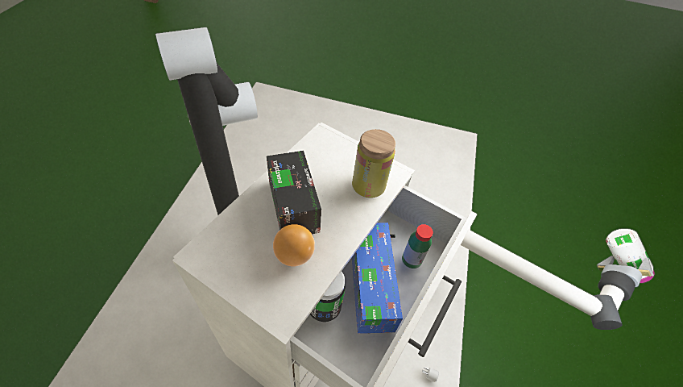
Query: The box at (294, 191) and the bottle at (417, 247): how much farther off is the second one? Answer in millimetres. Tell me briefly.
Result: 98 mm, approximately.
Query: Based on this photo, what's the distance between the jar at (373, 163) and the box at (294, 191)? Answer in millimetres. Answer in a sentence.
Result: It comes to 140 mm.
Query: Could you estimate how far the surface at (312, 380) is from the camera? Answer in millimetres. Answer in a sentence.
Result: I'd estimate 927 mm.
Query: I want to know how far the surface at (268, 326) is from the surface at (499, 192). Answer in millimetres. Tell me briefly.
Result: About 2030 mm, straight-line.
